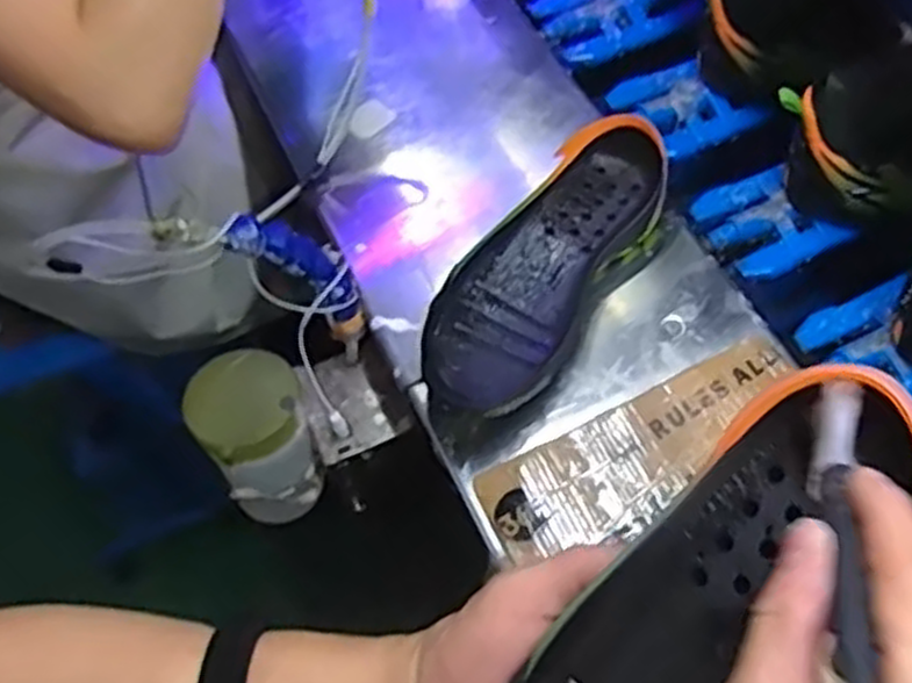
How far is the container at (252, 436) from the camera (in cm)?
62.9
